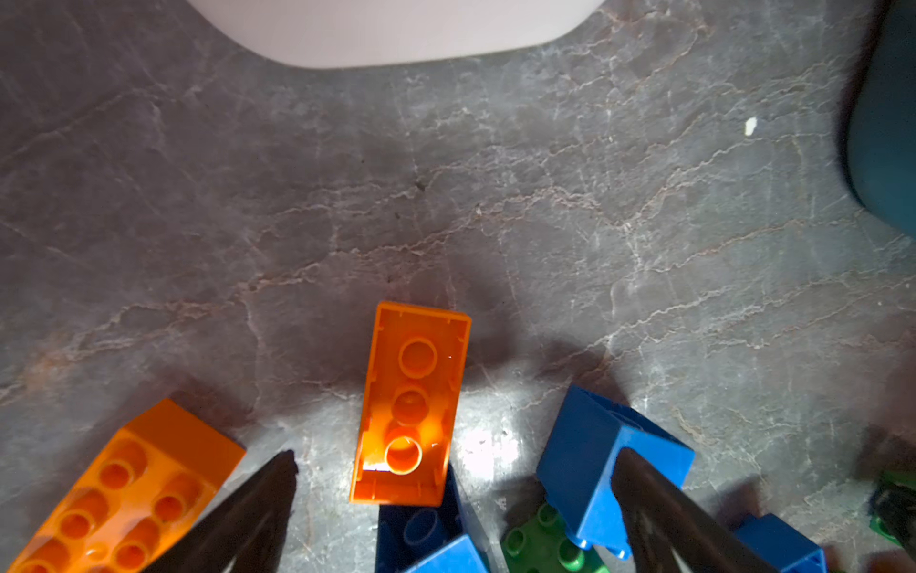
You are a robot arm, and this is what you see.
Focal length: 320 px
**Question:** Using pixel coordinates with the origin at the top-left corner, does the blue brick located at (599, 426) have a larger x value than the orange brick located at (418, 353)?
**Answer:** yes

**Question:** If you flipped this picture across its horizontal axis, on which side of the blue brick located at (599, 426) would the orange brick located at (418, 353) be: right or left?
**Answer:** left

